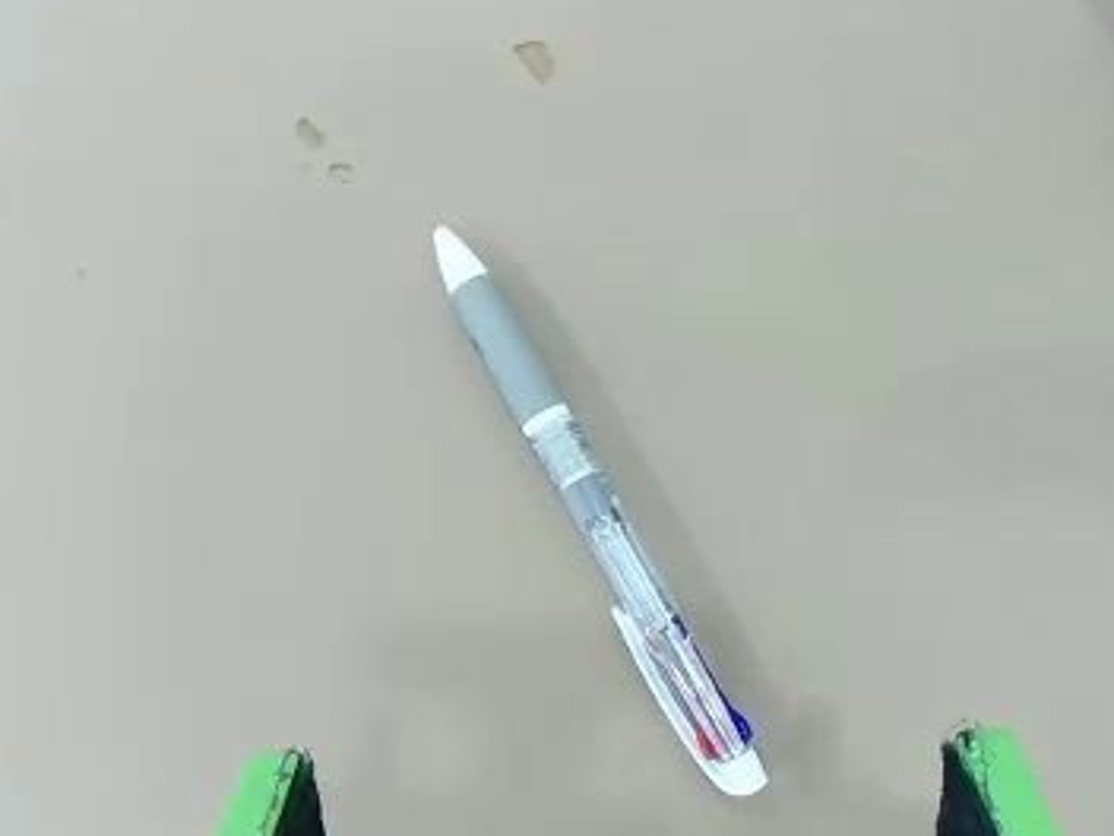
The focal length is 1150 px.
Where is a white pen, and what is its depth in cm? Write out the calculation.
Location: (599, 517)
Opposite edges: (434, 240), (749, 794)
Size in pixels = √((749 − 434)² + (794 − 240)²) = 637 px
Real size ≈ 13.9 cm
Depth = focal length × real size ÷ size in pixels = 1150 × 13.9 ÷ 637 = 25.1 cm
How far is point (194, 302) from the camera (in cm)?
27.0
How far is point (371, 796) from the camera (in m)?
0.250
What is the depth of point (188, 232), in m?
0.272
